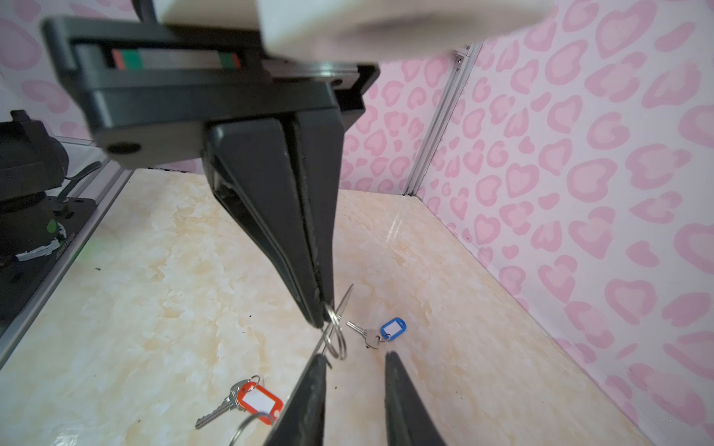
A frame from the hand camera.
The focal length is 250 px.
Q: Going from the top of the image toward the bottom, which do you get to later: the orange-red tag at (254, 397) or the blue-tagged key at (395, 327)?
A: the orange-red tag
Q: Suppose you tipped the photo onto its side so its top edge faced right. Which of the orange-red tag at (254, 397) or the blue-tagged key at (395, 327) would sit nearer the left edge?
A: the orange-red tag
Q: Which side of the orange-red tag at (254, 397) is the inner side, facing the blue-tagged key at (395, 327), in the image, right or left?
A: right
